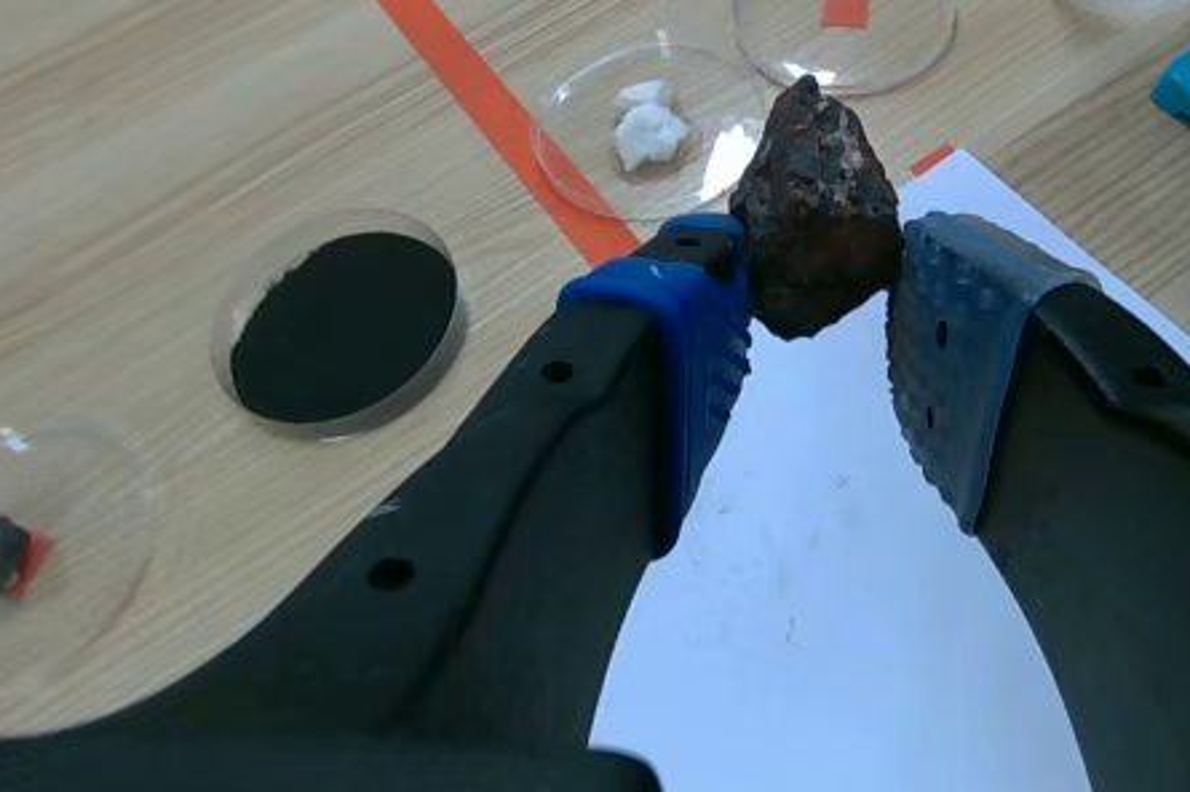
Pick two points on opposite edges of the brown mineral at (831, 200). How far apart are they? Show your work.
Real size ≈ 2.2 cm
Opposite edges: (738, 221), (892, 187)
Size in the image = √((892 - 738)² + (221 - 187)²) = 158 px
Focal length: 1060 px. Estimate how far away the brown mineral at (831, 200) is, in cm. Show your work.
Depth = focal length · real size / size in the image = 1060 · 2.2 / 158 = 14.8 cm
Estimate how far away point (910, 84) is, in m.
0.411
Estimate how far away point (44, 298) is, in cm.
38.9
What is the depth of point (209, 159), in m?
0.421
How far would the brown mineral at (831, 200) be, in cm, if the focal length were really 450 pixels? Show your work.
Depth = focal length · real size / size in the image = 450 · 2.2 / 158 = 6.3 cm
